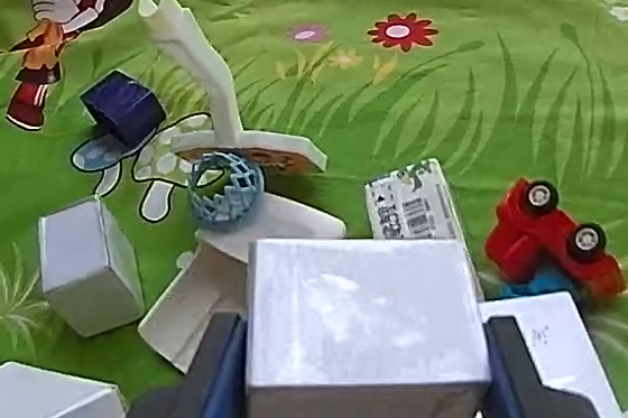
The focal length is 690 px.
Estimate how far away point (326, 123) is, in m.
0.350
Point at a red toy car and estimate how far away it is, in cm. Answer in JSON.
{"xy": [551, 233], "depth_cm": 23.7}
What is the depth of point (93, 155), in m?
0.374
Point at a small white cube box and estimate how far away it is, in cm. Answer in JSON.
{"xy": [366, 349], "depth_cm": 10.9}
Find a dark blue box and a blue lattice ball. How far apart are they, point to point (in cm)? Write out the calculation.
Dark blue box: pixel (118, 110), depth: about 36.2 cm
Blue lattice ball: pixel (225, 187), depth: about 28.1 cm
Gap across the image: about 8.7 cm
Depth gap = 36.2 - 28.1 = 8.1 cm
Total distance = sqrt(gap across the image^2 + depth gap^2) = sqrt(8.7^2 + 8.1^2) = 11.9 cm
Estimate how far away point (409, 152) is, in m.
0.325
